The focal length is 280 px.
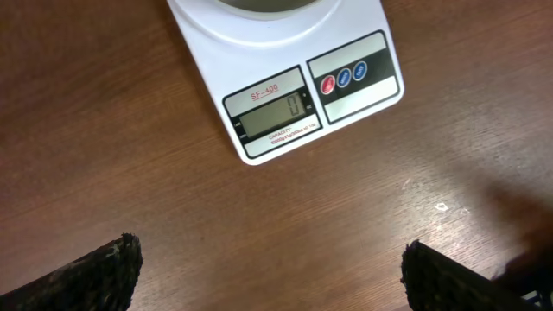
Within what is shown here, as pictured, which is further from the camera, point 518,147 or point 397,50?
point 518,147

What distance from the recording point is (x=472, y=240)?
0.927 ft

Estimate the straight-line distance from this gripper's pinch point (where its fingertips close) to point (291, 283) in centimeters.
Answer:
19.8

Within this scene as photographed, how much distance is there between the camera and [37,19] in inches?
8.76

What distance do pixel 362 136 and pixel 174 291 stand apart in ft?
0.744

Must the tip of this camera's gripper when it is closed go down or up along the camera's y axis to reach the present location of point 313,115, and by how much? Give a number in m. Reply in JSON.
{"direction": "up", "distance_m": 0.068}

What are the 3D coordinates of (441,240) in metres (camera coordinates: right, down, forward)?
(0.165, 0.085, 0.279)

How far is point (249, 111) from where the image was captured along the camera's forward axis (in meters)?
0.226

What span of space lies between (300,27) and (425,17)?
0.129m

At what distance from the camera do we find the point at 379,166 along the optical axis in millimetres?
263

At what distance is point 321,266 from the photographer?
0.271 metres

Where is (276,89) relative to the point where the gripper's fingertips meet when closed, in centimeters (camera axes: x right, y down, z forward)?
(0.1, -8.7, 13.0)

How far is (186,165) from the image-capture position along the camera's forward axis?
0.247 metres

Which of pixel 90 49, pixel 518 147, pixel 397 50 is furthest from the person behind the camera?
pixel 518 147

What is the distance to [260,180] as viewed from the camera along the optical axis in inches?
10.02

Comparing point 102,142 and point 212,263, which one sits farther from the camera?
point 212,263

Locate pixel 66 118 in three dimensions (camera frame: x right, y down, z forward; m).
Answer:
(-0.177, -0.031, 0.233)

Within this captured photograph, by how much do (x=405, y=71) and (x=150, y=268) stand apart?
295mm

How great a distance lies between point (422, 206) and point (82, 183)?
0.312 metres

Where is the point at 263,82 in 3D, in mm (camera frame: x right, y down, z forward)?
(-11, -58, 222)

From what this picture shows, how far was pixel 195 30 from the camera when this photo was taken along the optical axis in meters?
0.210

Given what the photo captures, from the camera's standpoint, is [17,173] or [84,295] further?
[17,173]

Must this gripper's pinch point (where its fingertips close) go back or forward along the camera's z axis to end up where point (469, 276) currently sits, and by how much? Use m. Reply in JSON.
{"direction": "back", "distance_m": 0.026}

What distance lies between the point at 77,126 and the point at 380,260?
0.992ft

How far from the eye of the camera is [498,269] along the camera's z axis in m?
0.290

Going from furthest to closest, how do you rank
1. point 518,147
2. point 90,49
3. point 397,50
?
1. point 518,147
2. point 397,50
3. point 90,49

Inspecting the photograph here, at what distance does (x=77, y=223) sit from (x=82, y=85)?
11.9 centimetres
